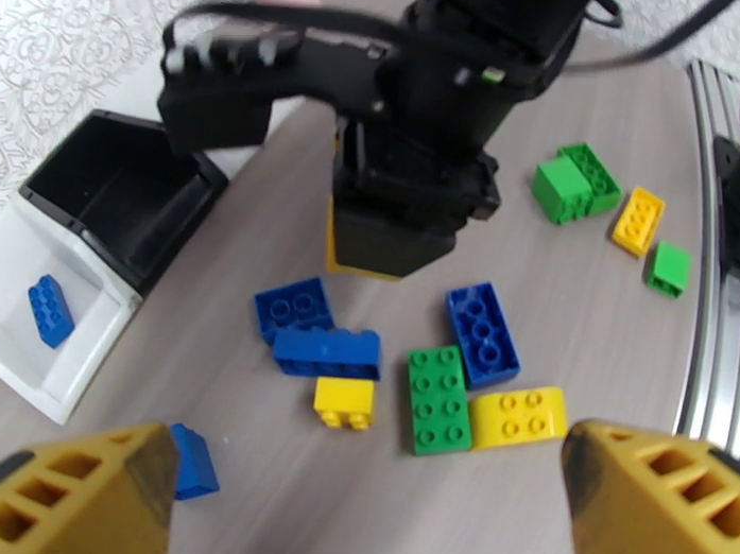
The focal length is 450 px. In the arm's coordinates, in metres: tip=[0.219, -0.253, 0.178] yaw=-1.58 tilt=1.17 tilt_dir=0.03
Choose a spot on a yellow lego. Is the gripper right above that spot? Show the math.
Yellow lego: pixel (515, 417)
Spot straight below the gripper: (395, 508)
Error right in the image ~ 0.073 m
Error up in the image ~ 0.047 m
Image right, in the arm's axes = (cos(yaw), sin(yaw)) = (cos(-1.58), sin(-1.58)) = (-0.009, -1.000)
Image up, in the arm's axes = (-sin(yaw), cos(yaw)) = (1.000, -0.009)
Move = error right * image right + error up * image up = 0.073 * (-0.009, -1.000) + 0.047 * (1.000, -0.009) = (0.046, -0.073) m
Target = tip + move = (0.219, -0.253) + (0.046, -0.073) = (0.265, -0.326) m
Distance to move = sqrt(0.046**2 + (-0.073)**2) = 0.086 m
Lined up (within 0.02 m)? 0.086 >= 0.02, so no
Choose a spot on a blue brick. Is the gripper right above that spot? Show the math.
Blue brick: pixel (492, 361)
Spot straight below the gripper: (395, 508)
Error right in the image ~ 0.063 m
Error up in the image ~ 0.086 m
Image right, in the arm's axes = (cos(yaw), sin(yaw)) = (cos(-1.58), sin(-1.58)) = (-0.009, -1.000)
Image up, in the arm's axes = (-sin(yaw), cos(yaw)) = (1.000, -0.009)
Move = error right * image right + error up * image up = 0.063 * (-0.009, -1.000) + 0.086 * (1.000, -0.009) = (0.085, -0.064) m
Target = tip + move = (0.219, -0.253) + (0.085, -0.064) = (0.304, -0.317) m
Distance to move = sqrt(0.085**2 + (-0.064)**2) = 0.106 m
Lined up (within 0.02 m)? 0.106 >= 0.02, so no
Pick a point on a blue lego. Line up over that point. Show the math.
Blue lego: pixel (52, 316)
Spot straight below the gripper: (395, 508)
Error right in the image ~ -0.278 m
Error up in the image ~ 0.121 m
Image right, in the arm's axes = (cos(yaw), sin(yaw)) = (cos(-1.58), sin(-1.58)) = (-0.009, -1.000)
Image up, in the arm's axes = (-sin(yaw), cos(yaw)) = (1.000, -0.009)
Move = error right * image right + error up * image up = -0.278 * (-0.009, -1.000) + 0.121 * (1.000, -0.009) = (0.124, 0.277) m
Target = tip + move = (0.219, -0.253) + (0.124, 0.277) = (0.343, 0.024) m
Distance to move = sqrt(0.124**2 + 0.277**2) = 0.303 m
Lined up to begin with (within 0.02 m)? 0.303 >= 0.02, so no
